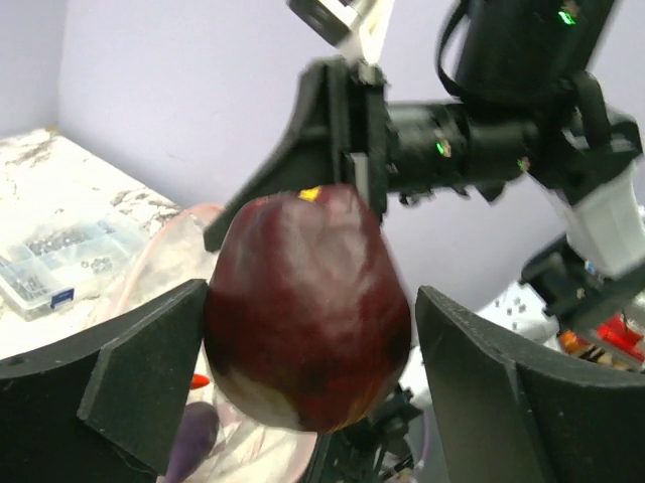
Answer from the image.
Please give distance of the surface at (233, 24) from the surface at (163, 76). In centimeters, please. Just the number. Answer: 17.0
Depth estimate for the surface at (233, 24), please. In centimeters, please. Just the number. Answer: 65.1
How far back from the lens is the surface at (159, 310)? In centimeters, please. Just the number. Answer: 11.2
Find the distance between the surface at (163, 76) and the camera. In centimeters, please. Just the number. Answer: 72.0
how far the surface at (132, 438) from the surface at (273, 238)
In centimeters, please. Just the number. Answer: 6.4
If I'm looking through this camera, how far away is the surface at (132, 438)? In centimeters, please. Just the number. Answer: 9.4
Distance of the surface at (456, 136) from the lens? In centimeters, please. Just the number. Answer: 22.9
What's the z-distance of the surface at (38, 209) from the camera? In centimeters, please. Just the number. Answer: 63.1
